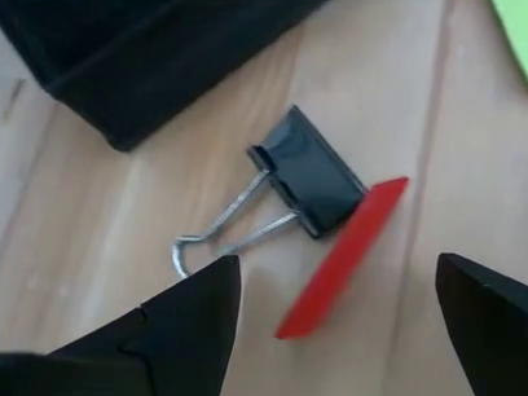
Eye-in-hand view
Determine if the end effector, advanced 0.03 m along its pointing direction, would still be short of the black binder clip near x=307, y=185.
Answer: no
